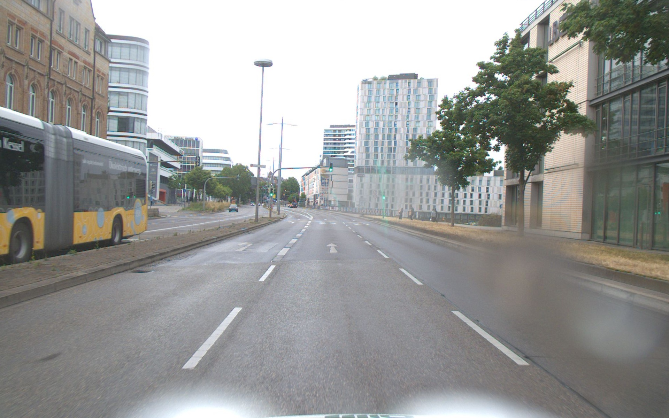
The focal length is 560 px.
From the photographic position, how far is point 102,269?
37.9 feet

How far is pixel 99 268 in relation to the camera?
11766 mm

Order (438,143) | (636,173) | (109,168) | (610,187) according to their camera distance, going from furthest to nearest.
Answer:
(438,143) > (610,187) > (636,173) > (109,168)

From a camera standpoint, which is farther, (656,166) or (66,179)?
(656,166)

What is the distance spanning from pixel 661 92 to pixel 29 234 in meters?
26.4

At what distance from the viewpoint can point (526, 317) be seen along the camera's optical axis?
27.3ft

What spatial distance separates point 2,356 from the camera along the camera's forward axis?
5.60 m

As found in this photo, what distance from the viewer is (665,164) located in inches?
1030

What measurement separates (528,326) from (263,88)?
39.4 m

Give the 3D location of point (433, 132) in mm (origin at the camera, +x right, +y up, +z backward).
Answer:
(6996, 5219, -42001)

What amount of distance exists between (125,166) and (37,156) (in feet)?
19.2

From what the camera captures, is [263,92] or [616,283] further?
[263,92]

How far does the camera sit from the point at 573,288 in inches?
446

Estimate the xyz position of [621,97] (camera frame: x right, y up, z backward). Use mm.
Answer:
(14787, 5408, -29569)

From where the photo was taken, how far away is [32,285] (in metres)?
9.07

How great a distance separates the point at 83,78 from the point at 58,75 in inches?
182

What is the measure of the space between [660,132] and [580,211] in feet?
24.1

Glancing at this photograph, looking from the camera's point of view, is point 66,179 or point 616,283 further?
point 66,179

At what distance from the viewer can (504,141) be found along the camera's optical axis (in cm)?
2774

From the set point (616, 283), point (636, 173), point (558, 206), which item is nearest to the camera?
point (616, 283)

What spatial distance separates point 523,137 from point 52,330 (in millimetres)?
23849

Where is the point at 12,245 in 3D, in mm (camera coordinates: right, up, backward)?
(-7055, -818, -12132)

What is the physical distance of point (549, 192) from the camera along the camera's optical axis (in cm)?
3761
